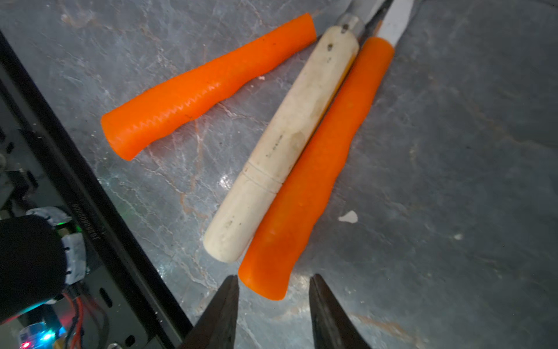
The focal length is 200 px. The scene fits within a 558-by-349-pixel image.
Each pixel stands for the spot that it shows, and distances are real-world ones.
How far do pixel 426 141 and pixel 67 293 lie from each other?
0.264 meters

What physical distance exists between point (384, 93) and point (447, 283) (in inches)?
4.08

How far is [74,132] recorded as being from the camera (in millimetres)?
164

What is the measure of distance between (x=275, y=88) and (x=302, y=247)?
0.091m

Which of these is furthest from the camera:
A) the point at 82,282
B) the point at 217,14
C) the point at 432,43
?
the point at 82,282

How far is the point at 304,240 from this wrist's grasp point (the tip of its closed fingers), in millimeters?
26

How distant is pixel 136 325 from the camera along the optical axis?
0.143 metres

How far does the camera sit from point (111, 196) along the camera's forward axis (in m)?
0.158

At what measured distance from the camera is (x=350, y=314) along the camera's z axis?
11.9 cm

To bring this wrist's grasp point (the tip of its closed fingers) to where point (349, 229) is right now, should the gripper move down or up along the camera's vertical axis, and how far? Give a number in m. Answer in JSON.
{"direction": "up", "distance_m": 0.020}

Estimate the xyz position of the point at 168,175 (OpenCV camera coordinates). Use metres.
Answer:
(-0.078, 0.001, 0.145)

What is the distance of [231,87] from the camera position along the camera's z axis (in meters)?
0.121

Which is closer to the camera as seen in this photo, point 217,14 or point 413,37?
point 413,37

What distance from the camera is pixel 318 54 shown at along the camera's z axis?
99 millimetres

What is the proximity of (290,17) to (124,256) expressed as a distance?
0.201 meters

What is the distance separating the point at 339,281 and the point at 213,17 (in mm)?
180

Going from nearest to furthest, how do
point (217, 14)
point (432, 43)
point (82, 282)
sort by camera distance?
point (432, 43) < point (217, 14) < point (82, 282)

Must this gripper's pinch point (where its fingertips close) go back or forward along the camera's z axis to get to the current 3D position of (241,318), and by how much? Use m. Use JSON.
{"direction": "forward", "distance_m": 0.041}

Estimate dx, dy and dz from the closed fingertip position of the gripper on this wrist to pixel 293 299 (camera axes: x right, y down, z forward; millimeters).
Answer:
(12, 25, 32)

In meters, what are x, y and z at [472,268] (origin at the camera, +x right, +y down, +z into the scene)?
(0.106, 0.047, 0.104)

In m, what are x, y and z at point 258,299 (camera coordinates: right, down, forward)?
(-0.011, 0.079, 0.132)

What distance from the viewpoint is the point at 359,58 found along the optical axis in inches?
4.03

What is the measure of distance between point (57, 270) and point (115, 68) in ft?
0.468

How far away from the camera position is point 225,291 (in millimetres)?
81

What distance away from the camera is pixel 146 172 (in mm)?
149

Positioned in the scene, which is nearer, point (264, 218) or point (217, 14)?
point (264, 218)

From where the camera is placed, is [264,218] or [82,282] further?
[82,282]
